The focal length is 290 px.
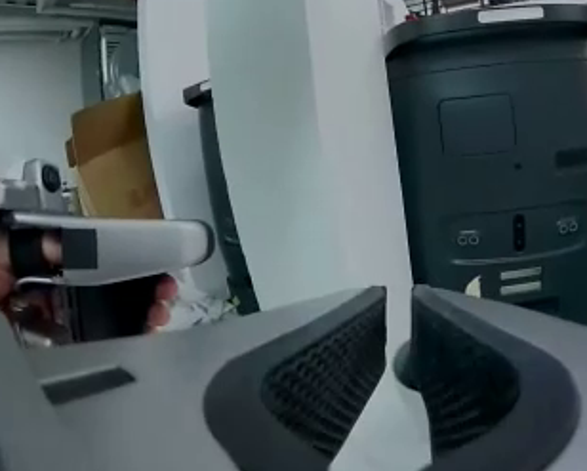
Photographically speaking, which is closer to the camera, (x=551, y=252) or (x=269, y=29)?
(x=269, y=29)

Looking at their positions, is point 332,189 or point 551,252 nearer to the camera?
point 332,189

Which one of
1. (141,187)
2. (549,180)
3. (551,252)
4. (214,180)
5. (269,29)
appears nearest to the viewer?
(269,29)

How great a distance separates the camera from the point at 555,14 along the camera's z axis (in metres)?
0.252

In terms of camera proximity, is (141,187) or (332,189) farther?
(141,187)

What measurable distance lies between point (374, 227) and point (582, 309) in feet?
1.977

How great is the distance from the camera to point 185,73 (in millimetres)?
1077

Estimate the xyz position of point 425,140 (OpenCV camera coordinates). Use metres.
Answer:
(0.256, -0.183, 0.505)

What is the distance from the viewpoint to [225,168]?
468 mm

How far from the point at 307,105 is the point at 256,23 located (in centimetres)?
14.0

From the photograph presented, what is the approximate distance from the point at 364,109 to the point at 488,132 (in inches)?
10.47

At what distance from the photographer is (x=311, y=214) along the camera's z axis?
39.3cm

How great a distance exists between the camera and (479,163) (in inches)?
18.46

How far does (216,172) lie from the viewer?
101.0cm

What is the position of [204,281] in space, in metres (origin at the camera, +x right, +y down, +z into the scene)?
(-0.382, 0.201, 1.337)

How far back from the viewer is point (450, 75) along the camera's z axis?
42.7 centimetres

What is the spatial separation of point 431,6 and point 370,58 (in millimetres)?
5681

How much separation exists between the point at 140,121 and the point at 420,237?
1.188 meters

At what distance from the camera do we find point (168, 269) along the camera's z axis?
16.7cm

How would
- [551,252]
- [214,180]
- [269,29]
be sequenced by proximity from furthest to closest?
[214,180] > [551,252] > [269,29]

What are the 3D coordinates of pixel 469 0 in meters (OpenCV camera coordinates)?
(2.973, -4.215, 3.381)

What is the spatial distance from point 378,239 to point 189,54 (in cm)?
110.3

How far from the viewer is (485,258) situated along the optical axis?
0.543 metres
